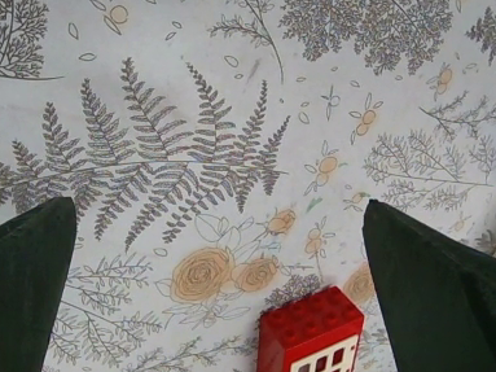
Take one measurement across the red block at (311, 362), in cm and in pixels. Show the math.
Physical size ≈ 6.9 cm
Edge pixels: (257, 359), (353, 365)
Size in the image = √((353 - 257)² + (365 - 359)²) = 96 px
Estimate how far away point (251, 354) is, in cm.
35.7
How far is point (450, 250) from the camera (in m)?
0.102
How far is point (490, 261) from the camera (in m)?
0.098
